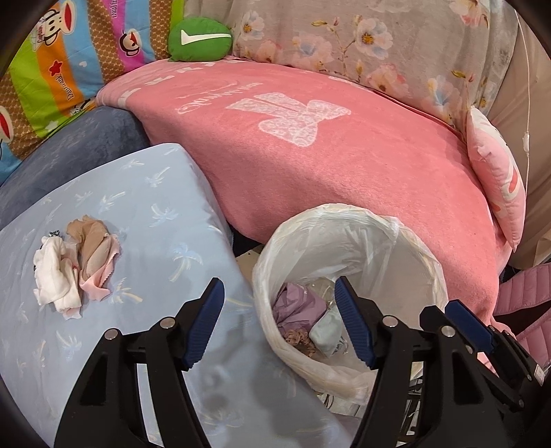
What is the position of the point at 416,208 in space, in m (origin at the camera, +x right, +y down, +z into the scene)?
(0.215, -0.027, 0.284)

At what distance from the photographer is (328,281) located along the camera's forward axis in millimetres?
415

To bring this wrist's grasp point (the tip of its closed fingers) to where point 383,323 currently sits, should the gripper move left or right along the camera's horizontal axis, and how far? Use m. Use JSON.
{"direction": "right", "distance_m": 0.043}

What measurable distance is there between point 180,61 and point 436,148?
1.207 meters

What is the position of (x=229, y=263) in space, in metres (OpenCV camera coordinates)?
(-0.059, 0.044, 0.239)

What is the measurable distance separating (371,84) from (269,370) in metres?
0.958

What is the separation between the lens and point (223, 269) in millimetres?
232

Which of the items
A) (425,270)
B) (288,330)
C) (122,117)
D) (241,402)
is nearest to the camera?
(241,402)

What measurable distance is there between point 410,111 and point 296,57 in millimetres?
550

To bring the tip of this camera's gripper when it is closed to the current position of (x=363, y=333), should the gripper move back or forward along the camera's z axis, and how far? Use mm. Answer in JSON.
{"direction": "back", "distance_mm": 55}

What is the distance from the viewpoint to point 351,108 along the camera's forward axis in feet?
1.595

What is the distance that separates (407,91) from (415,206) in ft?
2.109

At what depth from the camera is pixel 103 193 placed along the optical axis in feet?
0.891

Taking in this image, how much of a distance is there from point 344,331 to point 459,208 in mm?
329

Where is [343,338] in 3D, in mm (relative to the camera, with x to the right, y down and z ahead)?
(115, 204, 332)

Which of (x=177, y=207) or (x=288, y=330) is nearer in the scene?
(x=177, y=207)

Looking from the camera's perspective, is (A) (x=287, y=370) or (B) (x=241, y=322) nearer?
(A) (x=287, y=370)

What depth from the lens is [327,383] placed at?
0.151 metres

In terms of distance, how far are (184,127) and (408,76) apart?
78.9 cm

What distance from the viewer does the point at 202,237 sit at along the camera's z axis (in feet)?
0.830

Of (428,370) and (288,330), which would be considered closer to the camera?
(428,370)

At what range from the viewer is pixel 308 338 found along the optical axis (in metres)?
0.325

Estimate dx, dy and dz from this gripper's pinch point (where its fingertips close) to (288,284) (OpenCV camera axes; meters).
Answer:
(0.015, 0.068, 0.228)

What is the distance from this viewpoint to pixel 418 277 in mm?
260

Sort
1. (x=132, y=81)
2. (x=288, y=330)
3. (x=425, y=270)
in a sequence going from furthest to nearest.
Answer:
1. (x=132, y=81)
2. (x=288, y=330)
3. (x=425, y=270)

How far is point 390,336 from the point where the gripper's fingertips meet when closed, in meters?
0.078

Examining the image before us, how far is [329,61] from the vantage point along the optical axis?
681 mm
